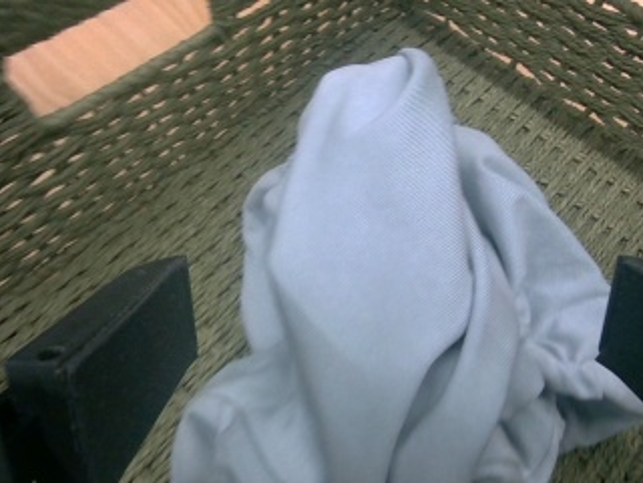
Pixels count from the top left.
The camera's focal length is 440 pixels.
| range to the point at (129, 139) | 20.4 cm |
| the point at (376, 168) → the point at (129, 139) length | 13.7 cm |
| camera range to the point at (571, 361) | 12.3 cm |
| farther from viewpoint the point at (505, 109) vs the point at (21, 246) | The point at (505, 109) |
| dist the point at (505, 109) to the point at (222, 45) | 16.2 cm |
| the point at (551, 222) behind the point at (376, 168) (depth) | 3.1 cm |
